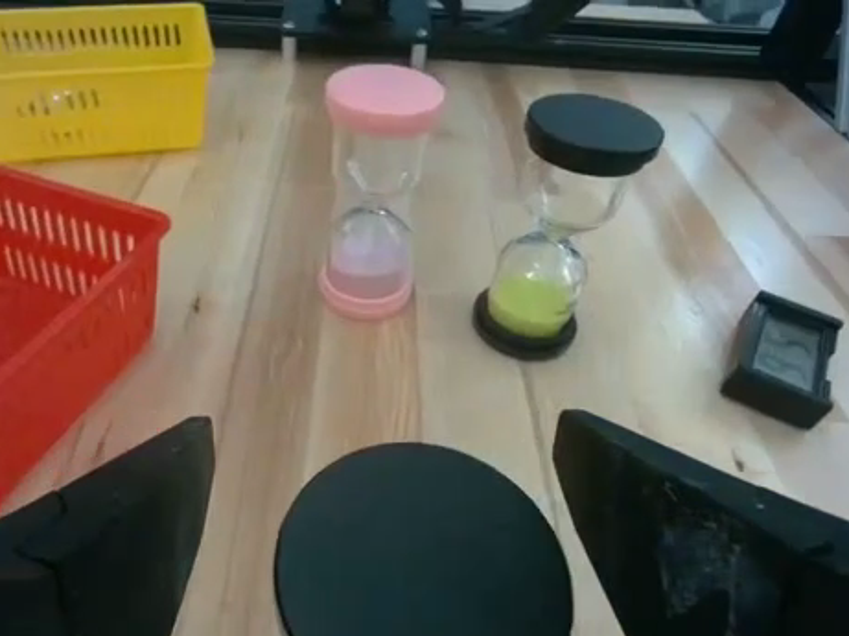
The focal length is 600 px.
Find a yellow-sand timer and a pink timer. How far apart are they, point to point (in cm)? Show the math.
Yellow-sand timer: at (593, 137), depth ≈ 19.7 cm
Pink timer: at (383, 98), depth ≈ 21.2 cm
Offset in the image plane ≈ 7.1 cm
Depth offset = 21.2 - 19.7 = 1.5 cm
Distance = √(offset in the image plane² + depth offset²) = √(7.1² + 1.5²) = 7.3 cm
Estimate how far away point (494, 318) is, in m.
0.26
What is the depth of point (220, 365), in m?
0.25
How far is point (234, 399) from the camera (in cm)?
23.9
